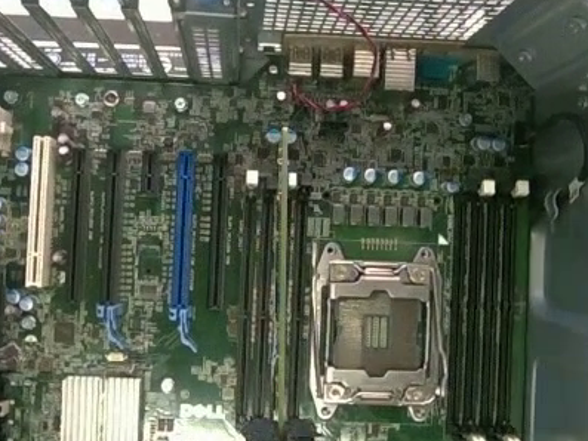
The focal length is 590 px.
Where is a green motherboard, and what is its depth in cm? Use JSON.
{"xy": [171, 332], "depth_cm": 34.1}
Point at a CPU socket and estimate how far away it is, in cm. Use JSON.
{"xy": [378, 354], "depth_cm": 34.2}
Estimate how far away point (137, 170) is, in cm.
34.4
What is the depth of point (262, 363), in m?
0.340
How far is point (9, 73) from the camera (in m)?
0.343
